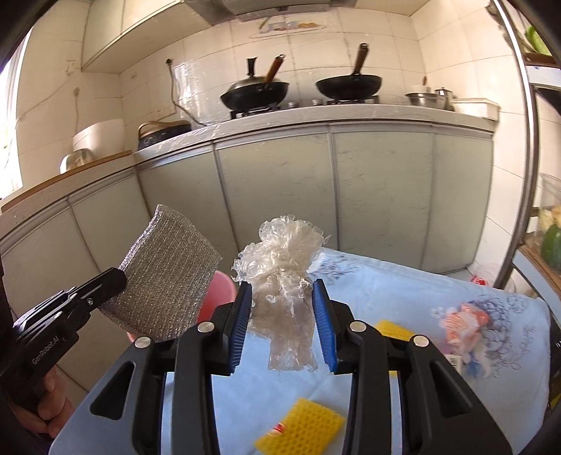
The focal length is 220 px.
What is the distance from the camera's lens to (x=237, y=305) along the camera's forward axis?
3.82 inches

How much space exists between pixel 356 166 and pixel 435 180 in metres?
0.341

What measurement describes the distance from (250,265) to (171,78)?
1.553m

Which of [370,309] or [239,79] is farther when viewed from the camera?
[239,79]

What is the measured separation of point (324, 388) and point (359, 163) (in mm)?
674

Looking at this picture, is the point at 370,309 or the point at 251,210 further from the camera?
the point at 251,210

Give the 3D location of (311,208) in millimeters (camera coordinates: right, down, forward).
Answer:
(108, -82, 774)

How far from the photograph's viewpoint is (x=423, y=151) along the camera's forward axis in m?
0.627

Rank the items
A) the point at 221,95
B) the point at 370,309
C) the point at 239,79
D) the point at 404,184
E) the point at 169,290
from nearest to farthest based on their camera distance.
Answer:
the point at 169,290 → the point at 370,309 → the point at 404,184 → the point at 221,95 → the point at 239,79

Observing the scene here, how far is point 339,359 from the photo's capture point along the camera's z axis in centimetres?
6.4

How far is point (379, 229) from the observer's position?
0.785 m

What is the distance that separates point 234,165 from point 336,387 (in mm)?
708

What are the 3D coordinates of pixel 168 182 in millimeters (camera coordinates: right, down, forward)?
(-457, -193, 772)

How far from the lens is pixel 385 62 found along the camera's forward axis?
89.6 cm

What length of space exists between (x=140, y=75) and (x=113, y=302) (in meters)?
1.737

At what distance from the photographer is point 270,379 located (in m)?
0.216

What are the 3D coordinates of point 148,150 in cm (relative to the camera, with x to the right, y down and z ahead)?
(-52.9, -32.1, 69.9)

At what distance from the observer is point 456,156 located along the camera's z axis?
60.7cm

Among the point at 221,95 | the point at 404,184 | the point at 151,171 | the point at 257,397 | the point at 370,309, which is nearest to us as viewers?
the point at 257,397

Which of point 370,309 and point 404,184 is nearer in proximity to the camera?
point 370,309

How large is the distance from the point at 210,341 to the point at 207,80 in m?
1.456

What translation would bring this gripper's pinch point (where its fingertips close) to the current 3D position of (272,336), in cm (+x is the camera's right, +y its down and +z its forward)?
(-0.6, 2.7, -1.1)

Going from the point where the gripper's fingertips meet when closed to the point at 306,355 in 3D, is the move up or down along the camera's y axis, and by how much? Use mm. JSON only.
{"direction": "down", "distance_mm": 40}

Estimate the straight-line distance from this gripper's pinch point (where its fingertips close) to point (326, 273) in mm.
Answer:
249

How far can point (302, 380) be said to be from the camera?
8.28 inches

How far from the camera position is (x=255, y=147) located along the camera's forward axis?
69.2 cm

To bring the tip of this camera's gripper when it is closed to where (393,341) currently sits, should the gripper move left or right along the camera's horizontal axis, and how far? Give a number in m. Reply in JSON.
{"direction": "right", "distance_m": 0.044}
